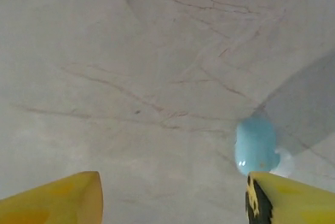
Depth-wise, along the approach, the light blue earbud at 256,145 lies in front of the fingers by 1.1 inches.
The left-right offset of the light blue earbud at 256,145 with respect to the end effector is 1.2 inches right.
